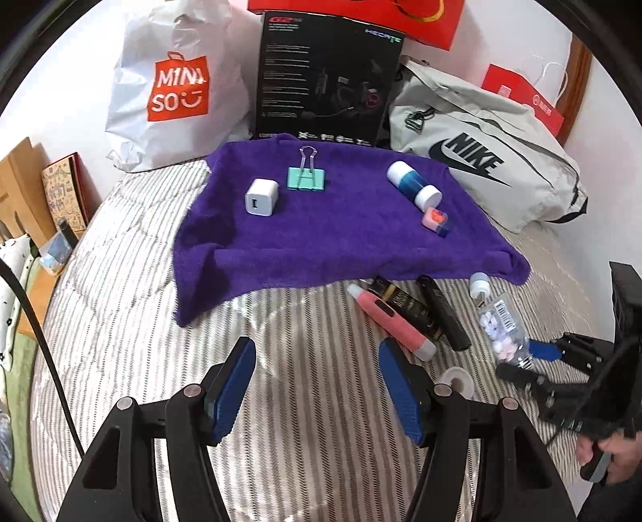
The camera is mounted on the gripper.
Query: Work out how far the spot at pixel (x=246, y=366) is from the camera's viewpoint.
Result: 10cm
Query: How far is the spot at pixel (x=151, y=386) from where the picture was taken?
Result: 14cm
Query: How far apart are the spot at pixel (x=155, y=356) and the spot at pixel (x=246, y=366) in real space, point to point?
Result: 11cm
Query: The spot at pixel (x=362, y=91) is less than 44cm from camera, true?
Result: yep
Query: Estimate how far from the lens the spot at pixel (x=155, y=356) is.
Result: 15cm
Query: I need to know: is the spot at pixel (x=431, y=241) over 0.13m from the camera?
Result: yep
